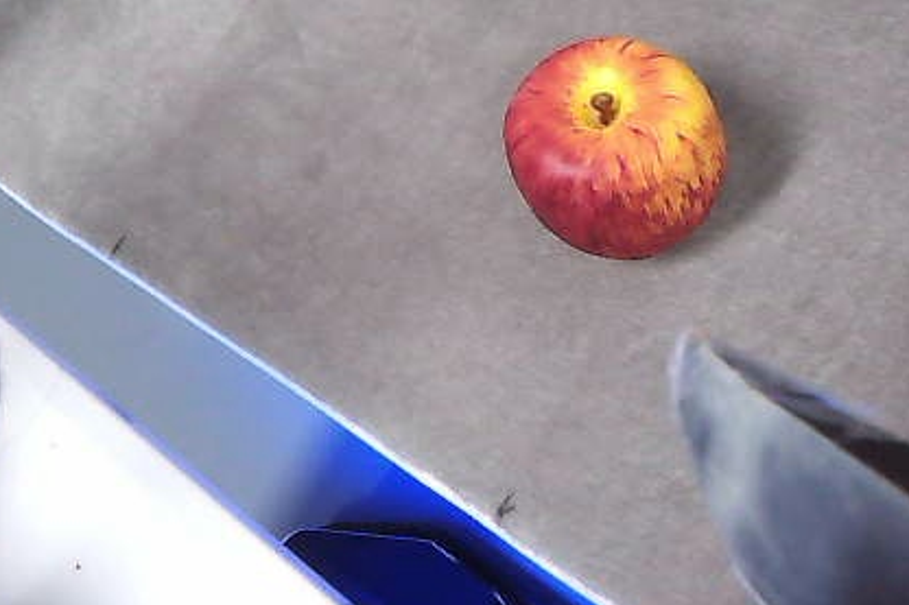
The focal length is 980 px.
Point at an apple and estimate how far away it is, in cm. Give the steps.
Position in the image: (615, 143)
Opposite edges: (567, 46), (668, 248)
Size in pixels = √((668 - 567)² + (248 - 46)²) = 226 px
Real size ≈ 7.5 cm
Distance = focal length × real size / size in pixels = 980 × 7.5 / 226 = 32.5 cm
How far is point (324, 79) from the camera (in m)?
0.457
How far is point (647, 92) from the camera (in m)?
0.314
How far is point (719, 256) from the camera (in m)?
0.346
